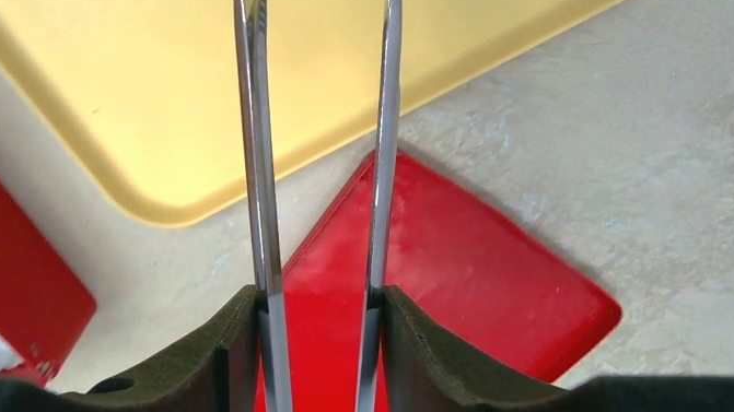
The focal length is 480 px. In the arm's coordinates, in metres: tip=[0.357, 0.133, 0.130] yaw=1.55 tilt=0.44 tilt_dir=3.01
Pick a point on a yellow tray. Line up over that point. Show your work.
Yellow tray: at (109, 45)
Where the gripper would land: (311, 176)
Offset right in the image ≈ -0.091 m
Offset up in the image ≈ 0.066 m
Image right, in the arm's axes = (cos(yaw), sin(yaw)) = (cos(1.55), sin(1.55)) = (0.021, 1.000)
Image up, in the arm's axes = (-sin(yaw), cos(yaw)) = (-1.000, 0.021)
Move = offset right * image right + offset up * image up = -0.091 * (0.021, 1.000) + 0.066 * (-1.000, 0.021) = (-0.068, -0.090) m
Goal = tip + move = (0.357, 0.133) + (-0.068, -0.090) = (0.289, 0.043) m
Distance to move = sqrt((-0.068)^2 + (-0.090)^2) = 0.113 m
Lined up to begin with (within 0.02 m)? 0.113 >= 0.02, so no
